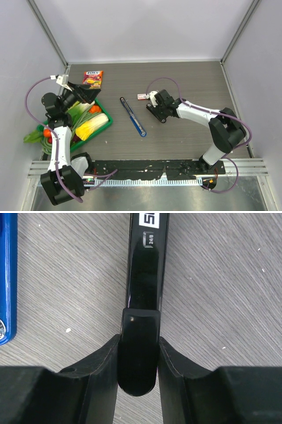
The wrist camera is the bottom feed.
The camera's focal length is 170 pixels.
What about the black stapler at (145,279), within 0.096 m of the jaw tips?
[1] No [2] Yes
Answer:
2
